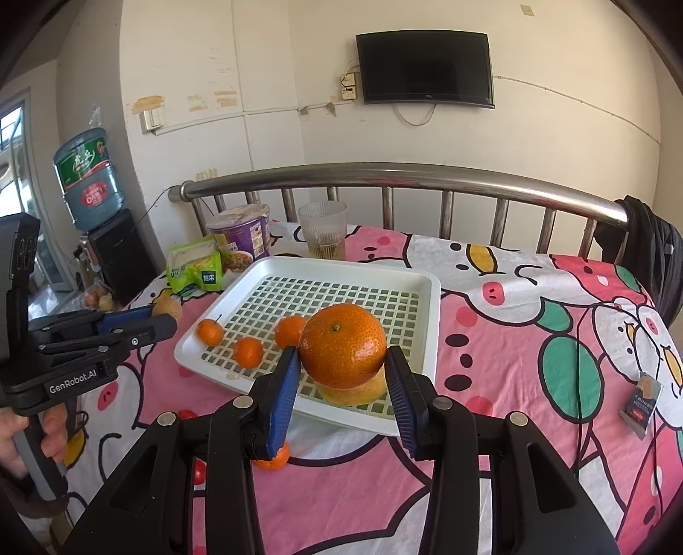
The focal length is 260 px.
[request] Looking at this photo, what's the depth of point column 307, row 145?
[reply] 163.5 centimeters
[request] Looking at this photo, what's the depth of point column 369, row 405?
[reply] 24.5 centimeters
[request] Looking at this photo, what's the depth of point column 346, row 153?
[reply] 157.5 centimeters
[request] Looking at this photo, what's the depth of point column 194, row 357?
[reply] 30.9 centimeters
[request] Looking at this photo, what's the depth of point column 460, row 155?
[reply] 129.7 centimeters
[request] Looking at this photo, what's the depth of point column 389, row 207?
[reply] 61.0 centimeters
